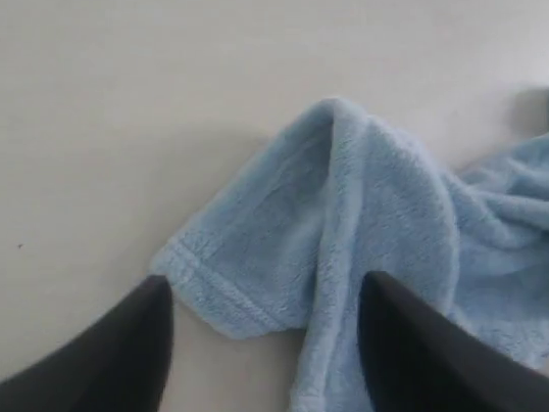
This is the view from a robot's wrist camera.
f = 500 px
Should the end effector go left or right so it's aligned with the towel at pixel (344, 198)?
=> right
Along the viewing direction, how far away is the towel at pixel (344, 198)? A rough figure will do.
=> approx. 27 centimeters
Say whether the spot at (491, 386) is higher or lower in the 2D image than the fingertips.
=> lower
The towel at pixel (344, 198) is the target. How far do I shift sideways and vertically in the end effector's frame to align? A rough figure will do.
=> right: 4 centimeters and down: 2 centimeters
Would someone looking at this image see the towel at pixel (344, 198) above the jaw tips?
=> yes
